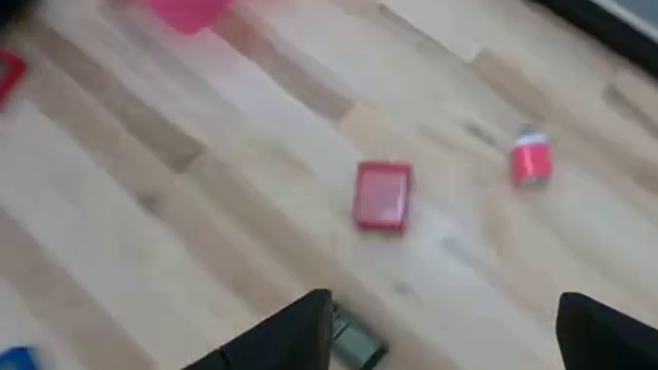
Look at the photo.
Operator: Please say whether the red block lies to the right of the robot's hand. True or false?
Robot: false
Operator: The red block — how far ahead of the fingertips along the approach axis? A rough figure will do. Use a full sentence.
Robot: In the pointing direction, the distance still to close between the jaws and the red block is 302 mm.
